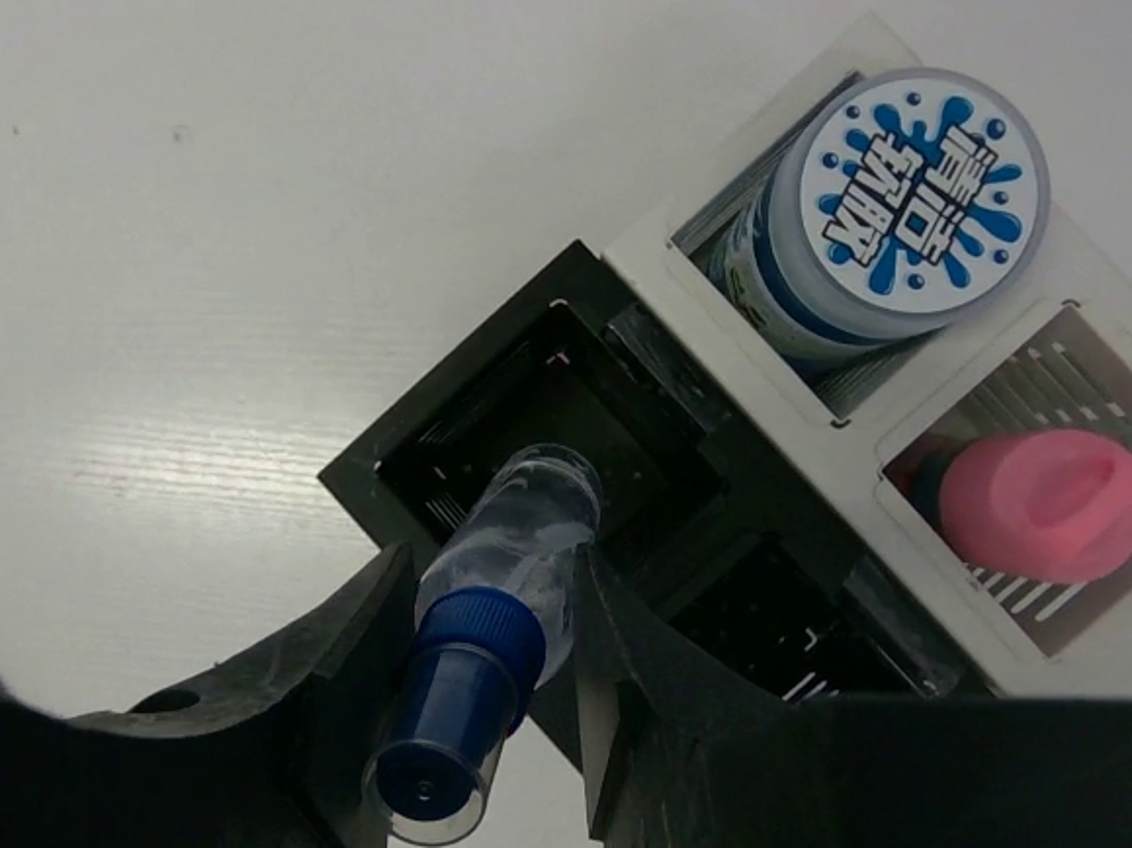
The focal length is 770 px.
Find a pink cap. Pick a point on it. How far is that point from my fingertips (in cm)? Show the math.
Where the fingertips would meet: at (493, 562), depth ~ 14.9 cm
Pink cap: at (1035, 503), depth ~ 19.8 cm
Forward = object depth - fingertip depth = 19.8 - 14.9 = 4.9 cm
Right of the fingertips ~ 13.9 cm
Down from the fingertips ~ -0.9 cm
Total distance = sqrt(forward**2 + right**2 + down**2) = sqrt(4.9**2 + 13.9**2 + (-0.9)**2) = 14.8 cm
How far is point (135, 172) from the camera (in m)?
0.365
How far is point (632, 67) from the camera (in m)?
0.353
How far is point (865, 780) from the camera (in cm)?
3.2
